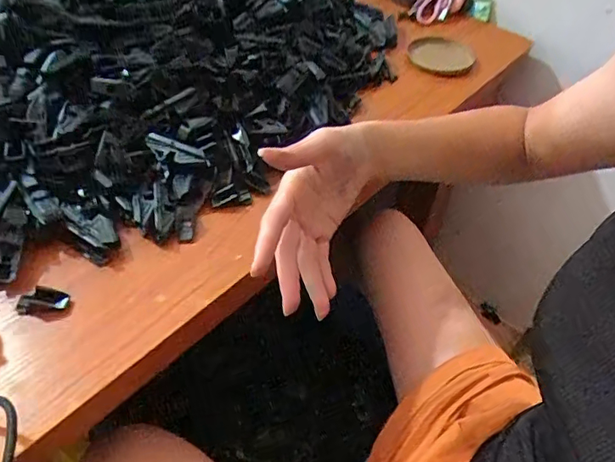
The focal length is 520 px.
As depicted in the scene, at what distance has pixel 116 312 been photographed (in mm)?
443

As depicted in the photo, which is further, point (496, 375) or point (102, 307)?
point (496, 375)

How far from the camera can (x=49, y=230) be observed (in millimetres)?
482

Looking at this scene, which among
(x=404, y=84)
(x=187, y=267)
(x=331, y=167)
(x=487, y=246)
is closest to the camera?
(x=331, y=167)

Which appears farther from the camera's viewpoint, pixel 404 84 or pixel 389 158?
pixel 404 84

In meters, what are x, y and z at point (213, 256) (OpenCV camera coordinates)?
(-0.089, 0.025, 0.488)

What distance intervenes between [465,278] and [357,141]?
85.6 cm

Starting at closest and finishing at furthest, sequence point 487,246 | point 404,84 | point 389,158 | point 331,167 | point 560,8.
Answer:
point 331,167, point 389,158, point 404,84, point 560,8, point 487,246

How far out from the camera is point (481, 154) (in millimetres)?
467

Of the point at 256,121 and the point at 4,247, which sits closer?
the point at 4,247

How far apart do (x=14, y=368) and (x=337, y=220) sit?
0.915 ft

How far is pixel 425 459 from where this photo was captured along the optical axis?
1.586ft

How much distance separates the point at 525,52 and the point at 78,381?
0.748 m

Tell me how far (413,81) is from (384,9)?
139 millimetres

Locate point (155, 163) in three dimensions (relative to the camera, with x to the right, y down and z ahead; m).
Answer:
(-0.159, -0.071, 0.541)

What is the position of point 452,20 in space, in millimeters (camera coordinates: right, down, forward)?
(228, -331, 811)

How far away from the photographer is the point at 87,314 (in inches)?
17.38

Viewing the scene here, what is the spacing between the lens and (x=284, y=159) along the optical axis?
341mm

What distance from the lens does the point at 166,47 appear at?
25.43 inches

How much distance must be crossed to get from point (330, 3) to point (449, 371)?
512mm

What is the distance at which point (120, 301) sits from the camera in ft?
1.481

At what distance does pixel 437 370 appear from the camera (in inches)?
23.22

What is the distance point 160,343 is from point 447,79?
52.6cm
